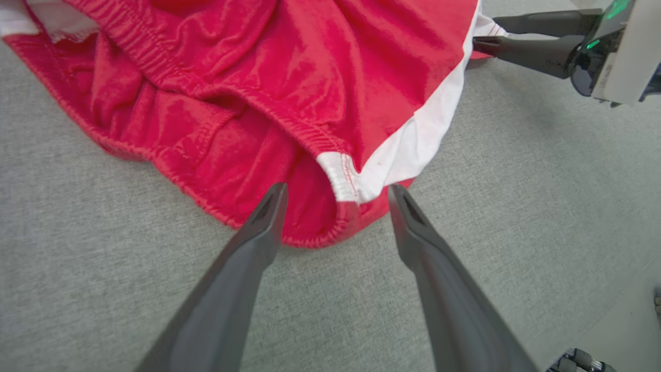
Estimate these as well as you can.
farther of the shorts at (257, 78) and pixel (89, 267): The shorts at (257, 78).
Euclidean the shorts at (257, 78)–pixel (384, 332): 6 inches.
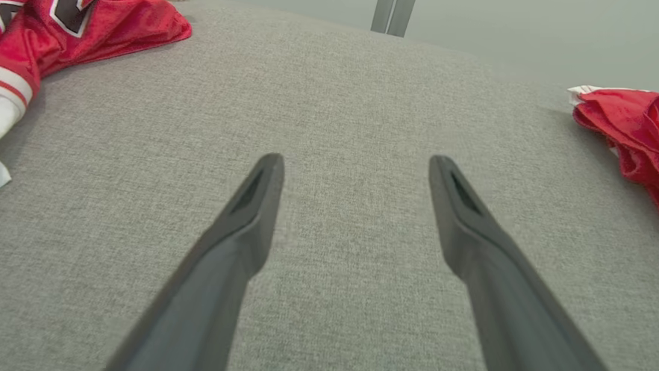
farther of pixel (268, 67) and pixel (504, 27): Pixel (504, 27).
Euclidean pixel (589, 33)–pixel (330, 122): 30 inches.
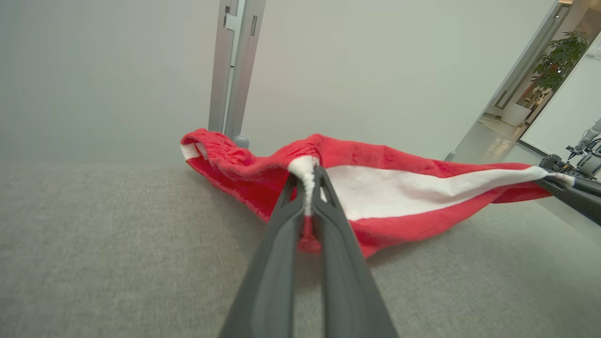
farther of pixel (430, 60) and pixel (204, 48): Pixel (430, 60).
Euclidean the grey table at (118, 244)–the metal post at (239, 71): 16 inches.
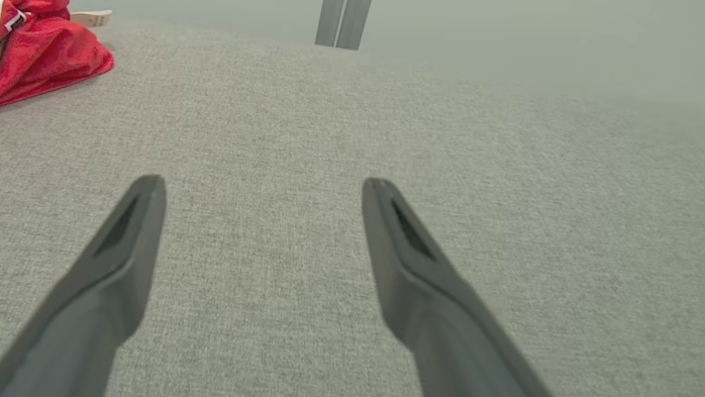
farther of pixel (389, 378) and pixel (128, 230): Pixel (389, 378).
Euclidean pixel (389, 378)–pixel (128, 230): 6 inches.
